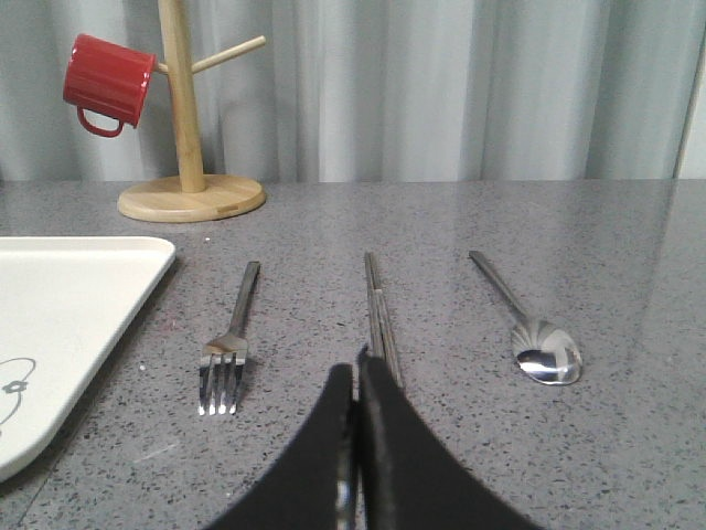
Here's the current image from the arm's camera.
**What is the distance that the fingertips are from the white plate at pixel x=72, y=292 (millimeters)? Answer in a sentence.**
Measured from the fingertips, the white plate at pixel x=72, y=292 is 330 millimeters away.

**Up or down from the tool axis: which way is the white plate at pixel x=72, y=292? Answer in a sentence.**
In the gripper's frame, the vertical direction toward the white plate at pixel x=72, y=292 is down.

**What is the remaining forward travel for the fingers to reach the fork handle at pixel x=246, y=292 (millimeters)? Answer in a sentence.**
Moving straight along its axis, the tool tip reaches the level of the fork handle at pixel x=246, y=292 after 250 millimeters.

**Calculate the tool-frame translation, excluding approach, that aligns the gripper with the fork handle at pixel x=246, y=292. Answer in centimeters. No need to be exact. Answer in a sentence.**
The sideways and vertical offset from the gripper's axis to the fork handle at pixel x=246, y=292 is 8 centimeters to the left and 9 centimeters down.

